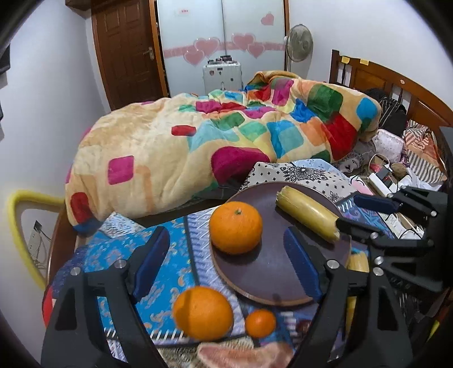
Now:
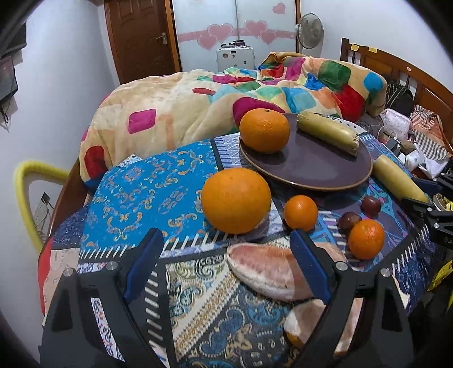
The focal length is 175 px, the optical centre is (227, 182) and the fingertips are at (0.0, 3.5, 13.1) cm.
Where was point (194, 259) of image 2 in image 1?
[175, 347]
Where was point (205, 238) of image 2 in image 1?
[181, 333]
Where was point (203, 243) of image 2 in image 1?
[180, 337]
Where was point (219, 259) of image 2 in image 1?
[193, 350]
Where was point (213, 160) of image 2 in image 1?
[185, 250]
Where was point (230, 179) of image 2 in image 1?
[195, 308]
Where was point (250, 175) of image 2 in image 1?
[213, 304]
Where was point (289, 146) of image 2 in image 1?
[262, 239]
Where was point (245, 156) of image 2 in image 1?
[215, 259]
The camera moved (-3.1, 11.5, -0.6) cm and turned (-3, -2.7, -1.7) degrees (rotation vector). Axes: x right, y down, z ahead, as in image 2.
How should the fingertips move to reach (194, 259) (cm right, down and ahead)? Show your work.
Match in image 1: (175, 347)
Lens distortion: too large to triangulate
Depth by eye ~ 14.2 cm
Right of the camera ~ -2.9 cm
Down from the camera ~ 6.8 cm
From the fingertips = (right, down, depth) - fingertips = (-2.9, 6.8, 14.2) - (0.0, 3.5, 13.1) = (-2.9, 3.3, 1.1) cm
Between the fingers? no
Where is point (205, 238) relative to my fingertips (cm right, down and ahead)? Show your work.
Match in image 1: (181, 333)
Lens distortion: too large to triangulate
Depth by eye ~ 15.8 cm
Right of the camera ~ -2.1 cm
Down from the camera ~ 5.2 cm
From the fingertips = (right, down, depth) - fingertips = (-2.1, 5.2, 15.8) - (0.0, 3.5, 13.1) = (-2.1, 1.7, 2.7) cm
Between the fingers? no
